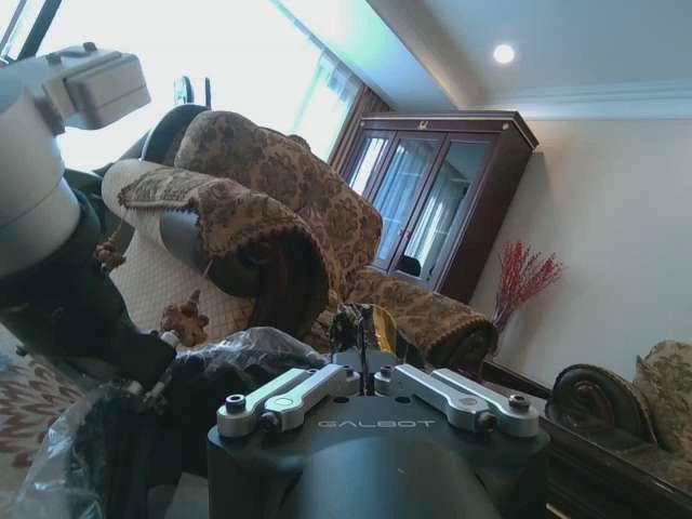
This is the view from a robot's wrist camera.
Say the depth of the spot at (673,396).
approx. 153.6cm
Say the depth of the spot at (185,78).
approx. 236.0cm
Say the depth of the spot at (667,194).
approx. 242.3cm
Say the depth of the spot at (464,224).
approx. 281.9cm
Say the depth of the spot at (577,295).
approx. 256.3cm
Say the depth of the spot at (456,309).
approx. 149.4cm
